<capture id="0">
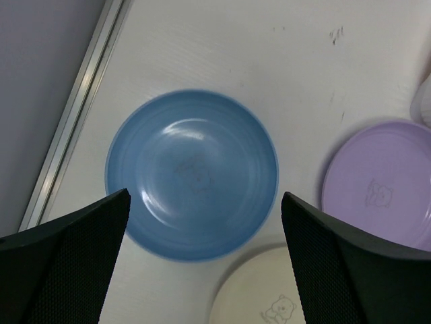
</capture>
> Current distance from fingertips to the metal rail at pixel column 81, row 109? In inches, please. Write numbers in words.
Ten inches.
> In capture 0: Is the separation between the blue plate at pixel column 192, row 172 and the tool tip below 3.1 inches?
No.
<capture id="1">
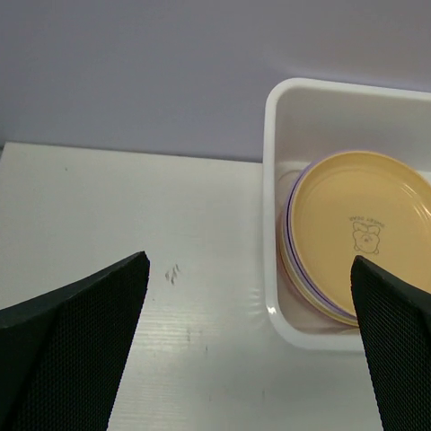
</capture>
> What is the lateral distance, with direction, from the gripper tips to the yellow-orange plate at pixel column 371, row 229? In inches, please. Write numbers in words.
Right five inches.
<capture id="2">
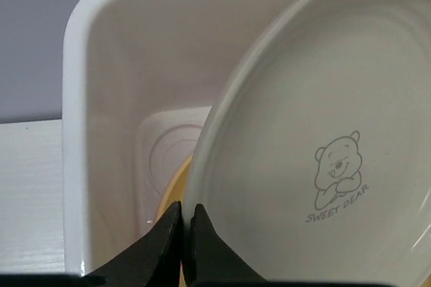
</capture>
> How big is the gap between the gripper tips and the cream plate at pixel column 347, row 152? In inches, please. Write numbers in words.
Three inches.
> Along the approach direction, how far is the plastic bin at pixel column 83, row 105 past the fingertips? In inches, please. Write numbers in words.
Two inches.
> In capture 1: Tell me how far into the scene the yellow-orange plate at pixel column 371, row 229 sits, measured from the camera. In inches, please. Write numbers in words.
Sixteen inches.
